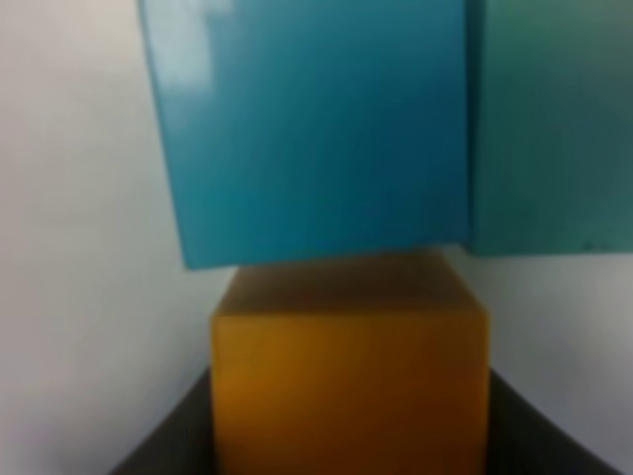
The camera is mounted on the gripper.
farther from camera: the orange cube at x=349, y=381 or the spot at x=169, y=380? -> the spot at x=169, y=380
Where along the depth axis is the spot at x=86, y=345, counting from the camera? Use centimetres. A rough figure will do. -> 12 cm
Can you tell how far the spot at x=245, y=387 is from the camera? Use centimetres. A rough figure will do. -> 10 cm
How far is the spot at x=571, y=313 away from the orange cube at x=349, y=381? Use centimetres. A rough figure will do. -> 6 cm
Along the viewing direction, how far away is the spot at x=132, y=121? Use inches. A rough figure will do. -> 4 in
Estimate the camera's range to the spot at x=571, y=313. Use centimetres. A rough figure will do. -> 13 cm
